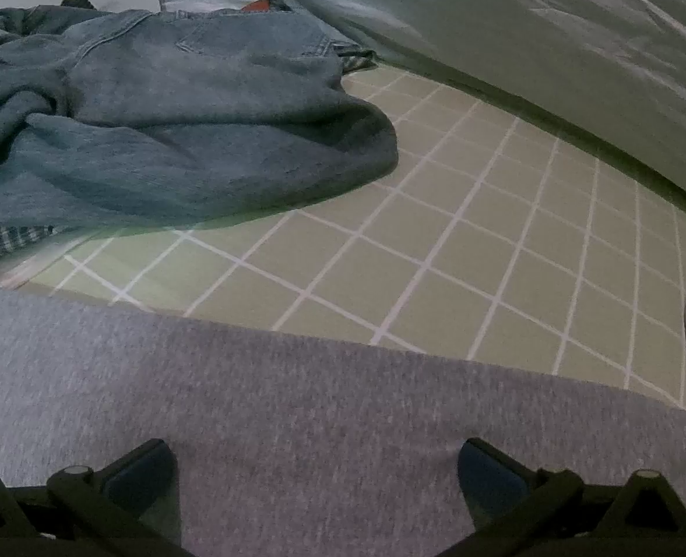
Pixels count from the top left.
What distance separates the pale sheet-covered wall near (549,17) from the green grid mat near (491,244)? (Unit: inches) No need to be exact. Don't use digits.
eight inches
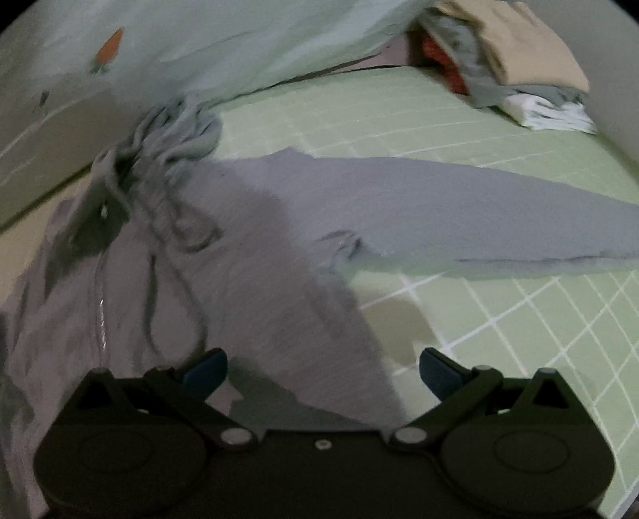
What distance separates pixel (247,270) from the green checked bed sheet near (499,331)? (Unit: inches) No need to be exact. Don't use digits.
seven inches
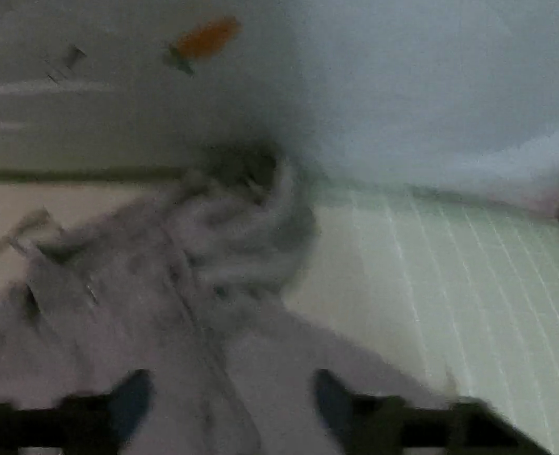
What distance separates pixel (12,143) from pixel (400,378)? (Unit: inches) No need to be exact. Don't use digits.
nineteen inches
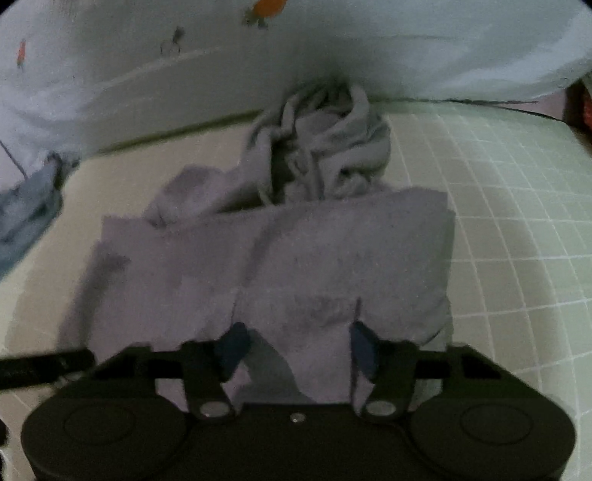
What distance separates pixel (322,153) from pixel (129,125)? (Unit: inches) No need to be exact. Don't use digits.
fourteen inches
